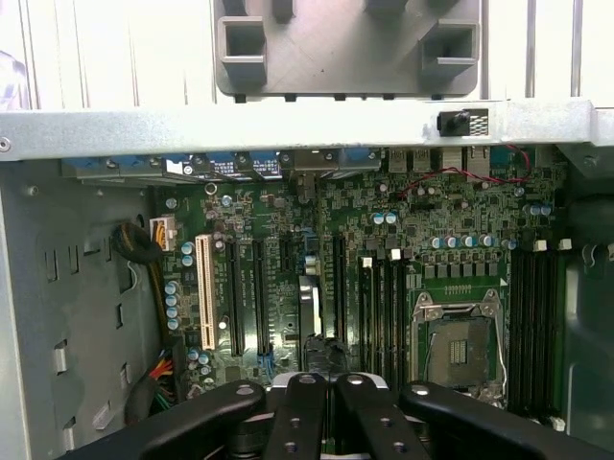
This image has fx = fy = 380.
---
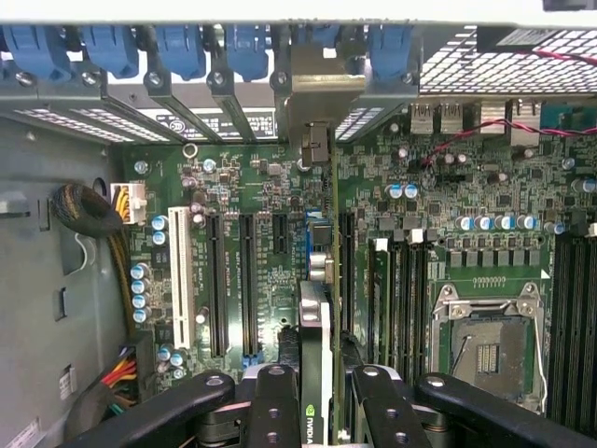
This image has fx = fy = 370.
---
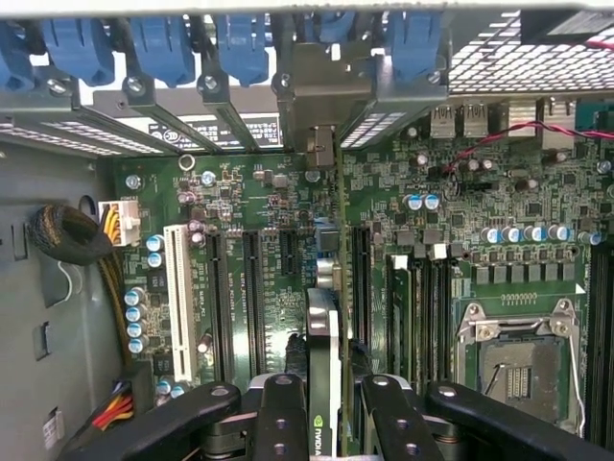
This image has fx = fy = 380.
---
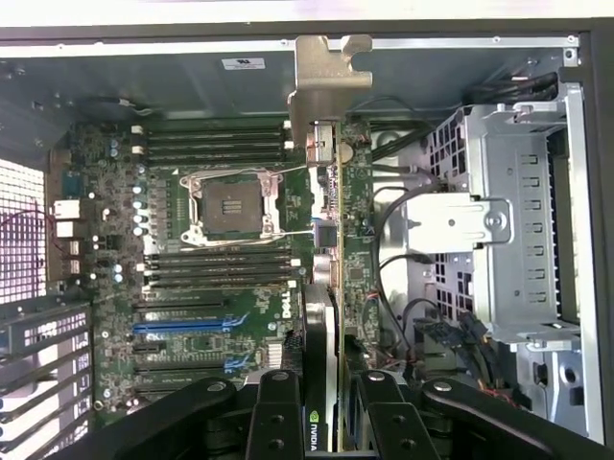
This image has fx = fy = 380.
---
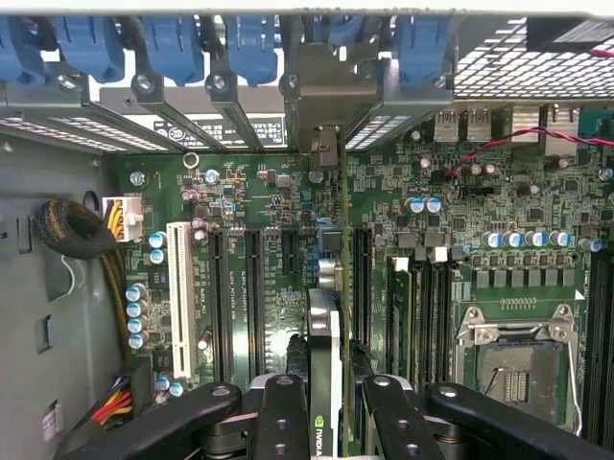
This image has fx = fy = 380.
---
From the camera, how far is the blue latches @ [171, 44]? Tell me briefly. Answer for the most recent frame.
Looks like 0.088m.
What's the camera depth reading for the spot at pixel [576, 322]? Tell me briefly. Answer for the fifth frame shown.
Maybe 0.228m.
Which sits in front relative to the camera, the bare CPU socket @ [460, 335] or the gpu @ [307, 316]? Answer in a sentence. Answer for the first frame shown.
The gpu is in front.
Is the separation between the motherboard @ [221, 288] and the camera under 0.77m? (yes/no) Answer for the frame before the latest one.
Yes
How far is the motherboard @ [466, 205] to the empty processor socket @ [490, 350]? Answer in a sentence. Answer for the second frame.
I'd say 0.098m.
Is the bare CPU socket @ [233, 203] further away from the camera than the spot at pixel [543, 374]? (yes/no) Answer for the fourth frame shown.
Yes
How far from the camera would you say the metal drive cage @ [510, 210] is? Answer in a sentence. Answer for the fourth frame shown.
The metal drive cage @ [510, 210] sits about 0.308m away.
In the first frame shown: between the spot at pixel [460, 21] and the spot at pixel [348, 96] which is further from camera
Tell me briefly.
The spot at pixel [348, 96], by depth.
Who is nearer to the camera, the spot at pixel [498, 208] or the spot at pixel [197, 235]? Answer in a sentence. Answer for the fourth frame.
The spot at pixel [498, 208] is nearer the lens.
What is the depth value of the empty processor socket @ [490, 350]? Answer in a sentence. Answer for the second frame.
That's 0.243m.
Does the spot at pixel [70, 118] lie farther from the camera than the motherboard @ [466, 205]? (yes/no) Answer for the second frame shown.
No
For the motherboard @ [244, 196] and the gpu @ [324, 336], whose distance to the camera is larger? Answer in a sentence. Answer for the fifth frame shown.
The motherboard sits farther back.
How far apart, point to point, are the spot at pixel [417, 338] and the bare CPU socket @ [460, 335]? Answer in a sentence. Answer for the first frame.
I'd say 0.036m.
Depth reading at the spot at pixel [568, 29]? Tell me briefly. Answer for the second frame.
About 0.083m.
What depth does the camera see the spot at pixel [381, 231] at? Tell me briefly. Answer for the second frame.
0.233m from the camera.
